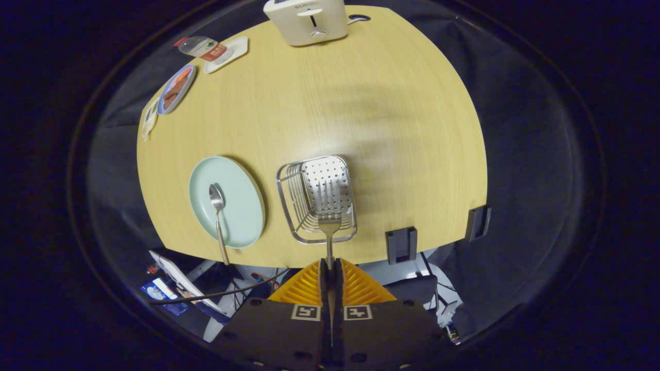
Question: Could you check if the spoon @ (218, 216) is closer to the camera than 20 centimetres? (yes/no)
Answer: No

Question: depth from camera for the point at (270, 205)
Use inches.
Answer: Approximately 10.8 inches.

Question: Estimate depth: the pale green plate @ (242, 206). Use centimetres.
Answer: About 27.7 centimetres.

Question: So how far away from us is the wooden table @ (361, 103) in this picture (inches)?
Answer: I'd say 8.9 inches.

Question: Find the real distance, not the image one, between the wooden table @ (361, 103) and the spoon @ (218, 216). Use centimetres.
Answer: Looks like 37.1 centimetres.

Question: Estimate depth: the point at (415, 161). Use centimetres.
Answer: It's 23.9 centimetres away.

